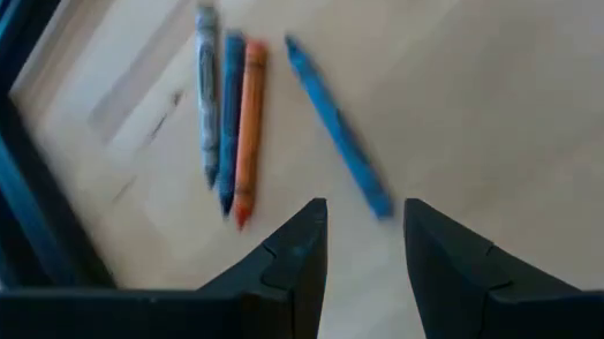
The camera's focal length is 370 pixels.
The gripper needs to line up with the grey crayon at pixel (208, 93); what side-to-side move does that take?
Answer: Best guess: 7.4 cm left.
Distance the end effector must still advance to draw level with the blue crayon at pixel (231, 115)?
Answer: Something like 7.9 cm.
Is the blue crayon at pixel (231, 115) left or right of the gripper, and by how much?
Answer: About 6.1 cm left, I think.
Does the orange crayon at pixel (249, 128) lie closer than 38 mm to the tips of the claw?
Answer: nope
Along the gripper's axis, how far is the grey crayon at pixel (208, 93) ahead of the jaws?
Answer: Still 8.9 cm.
